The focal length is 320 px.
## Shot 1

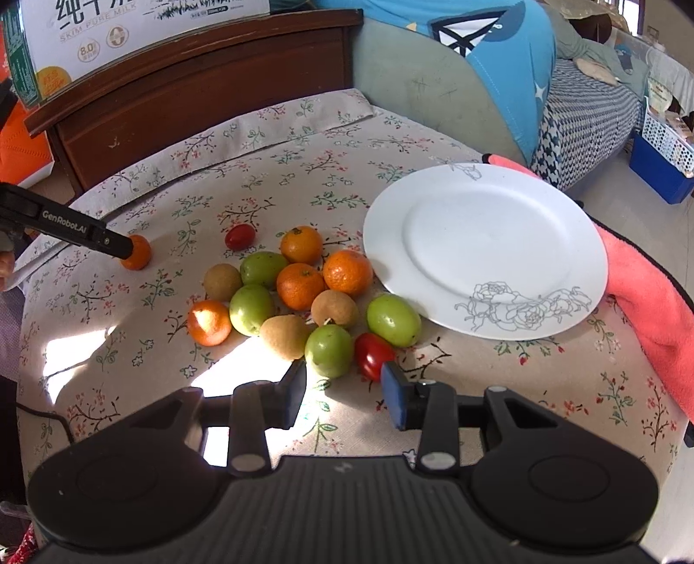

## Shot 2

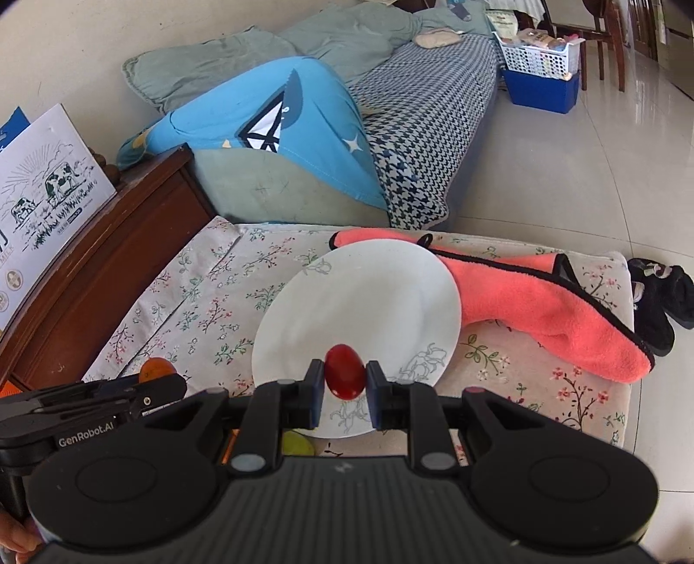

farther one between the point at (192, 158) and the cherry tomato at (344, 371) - the point at (192, 158)
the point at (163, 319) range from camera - 437 mm
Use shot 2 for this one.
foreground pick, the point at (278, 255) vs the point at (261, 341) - the point at (261, 341)
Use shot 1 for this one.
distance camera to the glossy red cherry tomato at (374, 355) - 174 mm
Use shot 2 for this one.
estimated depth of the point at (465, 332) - 269 mm
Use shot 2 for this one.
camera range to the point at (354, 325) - 304 mm
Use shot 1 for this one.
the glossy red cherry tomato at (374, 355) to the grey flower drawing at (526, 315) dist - 103 mm
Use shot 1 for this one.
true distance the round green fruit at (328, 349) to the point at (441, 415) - 97 mm
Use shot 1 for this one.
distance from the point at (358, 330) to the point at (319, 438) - 73 mm
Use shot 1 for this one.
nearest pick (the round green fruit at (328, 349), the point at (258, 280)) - the round green fruit at (328, 349)
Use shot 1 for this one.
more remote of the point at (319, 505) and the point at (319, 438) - the point at (319, 438)
